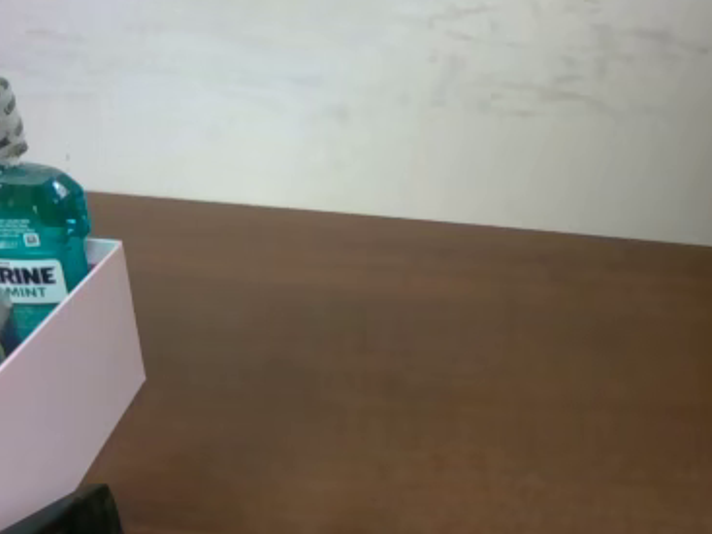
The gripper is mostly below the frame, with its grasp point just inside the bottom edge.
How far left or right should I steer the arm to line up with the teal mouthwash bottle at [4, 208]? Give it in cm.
My estimate is 19.4cm to the left.
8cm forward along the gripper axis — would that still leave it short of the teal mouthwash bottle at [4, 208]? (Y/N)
Y
